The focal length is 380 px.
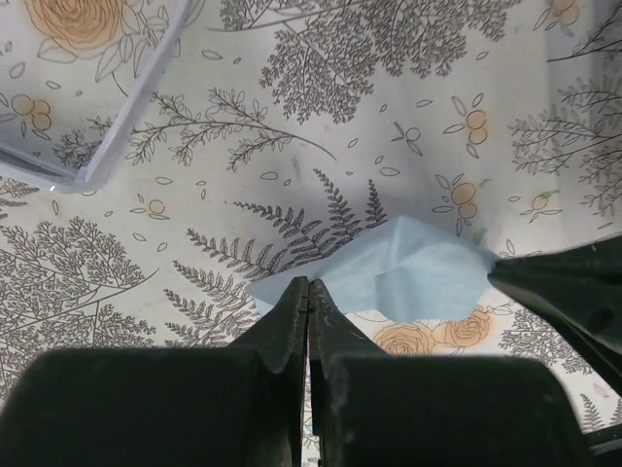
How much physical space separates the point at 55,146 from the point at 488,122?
0.680 feet

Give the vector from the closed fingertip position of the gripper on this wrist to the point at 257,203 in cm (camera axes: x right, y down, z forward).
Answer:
(-2.6, -3.6, 4.2)

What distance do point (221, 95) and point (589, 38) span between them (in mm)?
172

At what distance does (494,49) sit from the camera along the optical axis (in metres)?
0.173

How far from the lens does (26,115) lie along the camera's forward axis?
17.1 cm

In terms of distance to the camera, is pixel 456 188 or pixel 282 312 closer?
pixel 282 312

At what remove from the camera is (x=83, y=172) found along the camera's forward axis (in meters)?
0.156

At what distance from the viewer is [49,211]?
186 mm

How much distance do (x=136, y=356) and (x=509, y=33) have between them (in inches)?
7.95

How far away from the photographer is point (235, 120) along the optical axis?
177 millimetres

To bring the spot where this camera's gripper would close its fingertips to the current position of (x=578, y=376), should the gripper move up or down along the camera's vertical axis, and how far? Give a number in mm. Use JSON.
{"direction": "down", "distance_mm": 70}

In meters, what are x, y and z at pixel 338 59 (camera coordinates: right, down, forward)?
(0.012, -0.080, 0.171)

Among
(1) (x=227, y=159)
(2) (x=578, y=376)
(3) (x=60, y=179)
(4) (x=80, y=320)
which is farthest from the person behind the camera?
(2) (x=578, y=376)

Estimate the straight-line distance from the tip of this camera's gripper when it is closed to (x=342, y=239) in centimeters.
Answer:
5.7

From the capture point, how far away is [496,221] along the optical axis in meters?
0.201

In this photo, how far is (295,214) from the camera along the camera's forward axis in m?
0.194

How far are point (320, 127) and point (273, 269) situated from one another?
0.254ft

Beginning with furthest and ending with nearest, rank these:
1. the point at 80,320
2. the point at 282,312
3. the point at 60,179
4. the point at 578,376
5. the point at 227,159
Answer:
the point at 578,376, the point at 80,320, the point at 227,159, the point at 60,179, the point at 282,312

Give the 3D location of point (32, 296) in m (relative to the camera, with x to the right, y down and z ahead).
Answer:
(-0.150, 0.032, 0.201)

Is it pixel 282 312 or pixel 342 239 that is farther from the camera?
pixel 342 239

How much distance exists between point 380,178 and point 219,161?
8.0cm

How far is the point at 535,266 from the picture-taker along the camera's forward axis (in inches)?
5.60

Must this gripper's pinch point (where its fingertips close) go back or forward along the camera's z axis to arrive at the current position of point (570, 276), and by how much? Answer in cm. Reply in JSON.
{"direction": "back", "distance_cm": 2.7}

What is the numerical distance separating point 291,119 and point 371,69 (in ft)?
0.142

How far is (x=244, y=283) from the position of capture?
0.206 m

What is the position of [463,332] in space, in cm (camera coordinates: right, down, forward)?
(9.0, 5.7, 22.4)

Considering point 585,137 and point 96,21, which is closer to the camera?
point 96,21
